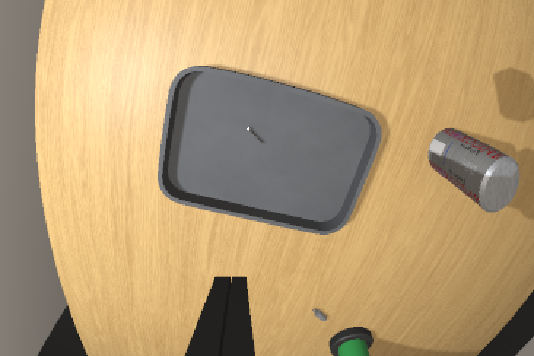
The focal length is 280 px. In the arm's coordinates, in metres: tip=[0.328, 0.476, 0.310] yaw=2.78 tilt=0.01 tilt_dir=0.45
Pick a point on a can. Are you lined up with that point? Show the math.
Can: pixel (474, 168)
Spot straight below the gripper: (254, 124)
Offset right in the picture ≈ 0.233 m
Offset up in the picture ≈ -0.014 m
Picture right, in the arm's axes = (cos(yaw), sin(yaw)) = (cos(2.78), sin(2.78)) = (-0.935, 0.354)
Picture up, in the arm's axes = (-sin(yaw), cos(yaw)) = (-0.354, -0.935)
Move = offset right * picture right + offset up * picture up = 0.233 * (-0.935, 0.354) + (-0.014) * (-0.354, -0.935) = (-0.213, 0.096) m
Target = tip + move = (0.328, 0.476) + (-0.213, 0.096) = (0.115, 0.572) m
Length of the move = sqrt((-0.213)^2 + 0.096^2) = 0.234 m
Lined up (within 0.02 m)? 0.234 >= 0.02, so no
